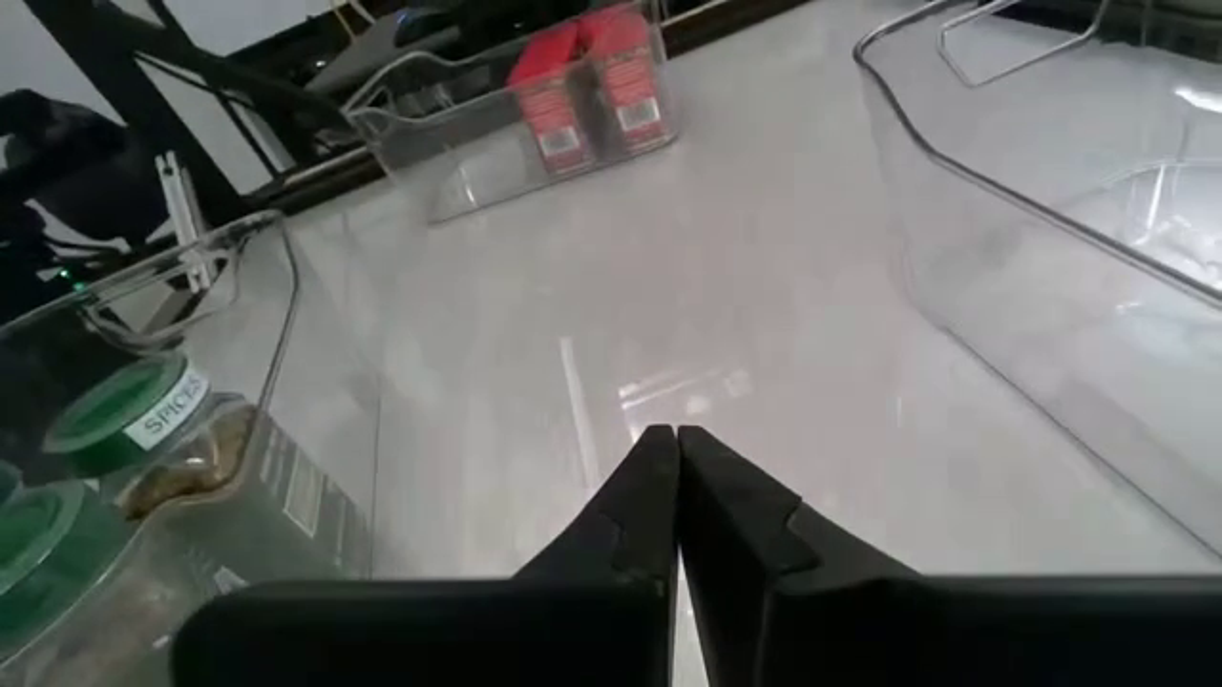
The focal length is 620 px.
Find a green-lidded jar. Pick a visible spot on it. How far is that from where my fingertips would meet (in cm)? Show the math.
Where the fingertips would meet: pixel (683, 453), depth ≈ 10.9 cm
Green-lidded jar: pixel (205, 474), depth ≈ 17.5 cm
Forward = object depth - fingertip depth = 17.5 - 10.9 = 6.6 cm
Right of the fingertips ≈ -12.9 cm
Down from the fingertips ≈ 1.7 cm
Straight-line distance = √(forward² + right² + down²) = √(6.6² + (-12.9)² + 1.7²) = 14.6 cm
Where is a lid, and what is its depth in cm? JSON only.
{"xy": [138, 407], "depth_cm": 17.0}
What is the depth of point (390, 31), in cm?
115.3
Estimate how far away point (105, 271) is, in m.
0.735
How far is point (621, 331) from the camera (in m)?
0.325
